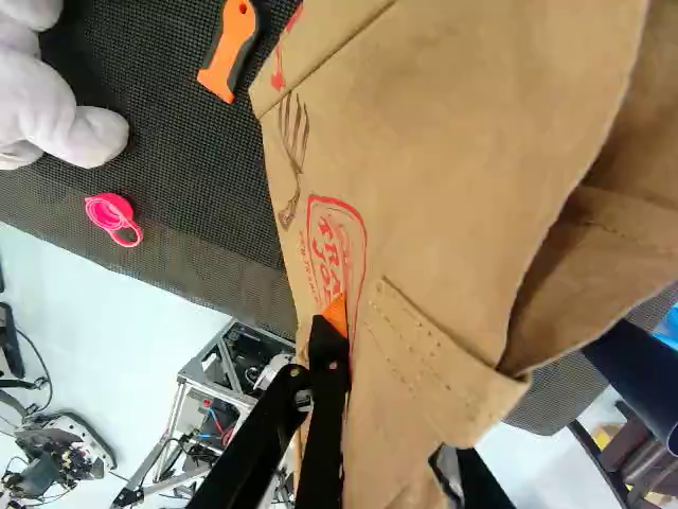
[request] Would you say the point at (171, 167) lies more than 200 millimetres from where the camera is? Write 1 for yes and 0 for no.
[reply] 1
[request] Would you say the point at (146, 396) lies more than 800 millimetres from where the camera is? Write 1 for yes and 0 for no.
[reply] 1
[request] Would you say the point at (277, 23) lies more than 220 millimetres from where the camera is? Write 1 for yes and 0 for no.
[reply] 1
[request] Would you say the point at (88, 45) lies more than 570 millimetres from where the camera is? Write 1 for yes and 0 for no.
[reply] 0
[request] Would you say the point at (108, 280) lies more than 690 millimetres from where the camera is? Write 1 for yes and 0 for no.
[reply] 1
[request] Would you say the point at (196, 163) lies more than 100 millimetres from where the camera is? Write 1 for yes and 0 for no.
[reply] 1
